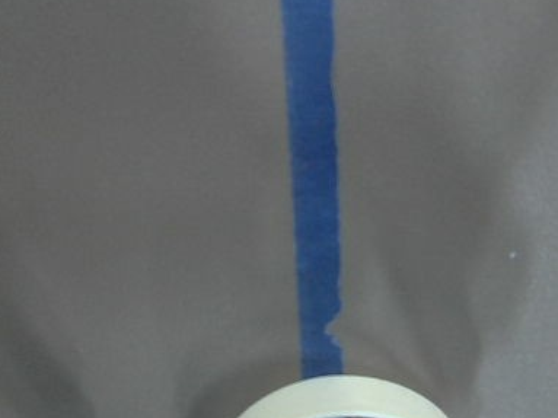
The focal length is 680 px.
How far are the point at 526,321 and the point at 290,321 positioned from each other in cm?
5.4

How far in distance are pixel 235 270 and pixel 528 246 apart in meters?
0.064

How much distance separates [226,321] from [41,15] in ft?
0.246

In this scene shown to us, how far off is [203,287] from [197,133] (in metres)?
0.035

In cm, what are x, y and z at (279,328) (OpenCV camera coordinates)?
(0.0, 2.7, 15.5)

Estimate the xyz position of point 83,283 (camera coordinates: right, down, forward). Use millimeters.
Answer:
(-43, 16, 150)

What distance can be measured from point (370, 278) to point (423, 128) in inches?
1.40

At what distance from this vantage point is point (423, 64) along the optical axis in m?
0.132

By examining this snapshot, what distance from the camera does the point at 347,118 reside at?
0.136 meters

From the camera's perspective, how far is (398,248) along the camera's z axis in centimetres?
14.7

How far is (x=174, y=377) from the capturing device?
6.29 inches

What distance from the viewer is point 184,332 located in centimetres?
15.5

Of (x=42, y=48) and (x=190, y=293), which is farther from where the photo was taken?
(x=190, y=293)

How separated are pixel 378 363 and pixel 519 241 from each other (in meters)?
0.043

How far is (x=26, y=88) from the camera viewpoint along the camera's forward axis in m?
0.134

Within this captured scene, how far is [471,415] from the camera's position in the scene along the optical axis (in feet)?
0.537

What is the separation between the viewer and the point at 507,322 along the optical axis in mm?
154

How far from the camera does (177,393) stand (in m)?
0.161

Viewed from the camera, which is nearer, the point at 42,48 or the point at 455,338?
the point at 42,48

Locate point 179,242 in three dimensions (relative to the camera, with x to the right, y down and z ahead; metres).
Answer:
(-0.021, 0.007, 0.147)
